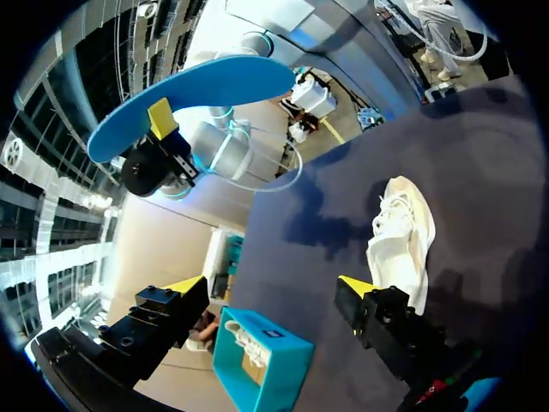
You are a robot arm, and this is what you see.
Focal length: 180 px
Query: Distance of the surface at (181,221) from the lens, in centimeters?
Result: 206.3
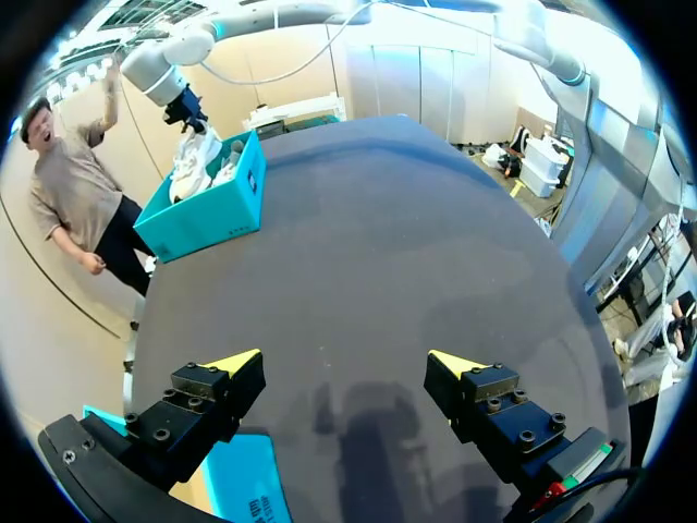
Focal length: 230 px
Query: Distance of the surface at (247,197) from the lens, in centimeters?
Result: 44.4
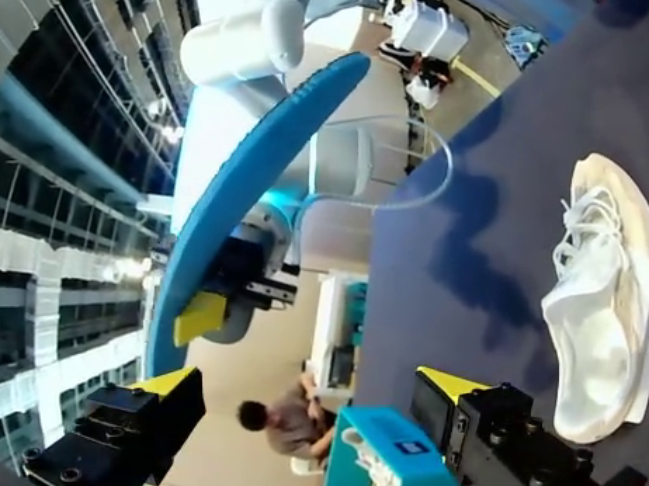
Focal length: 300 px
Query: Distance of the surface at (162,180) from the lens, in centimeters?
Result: 609.7
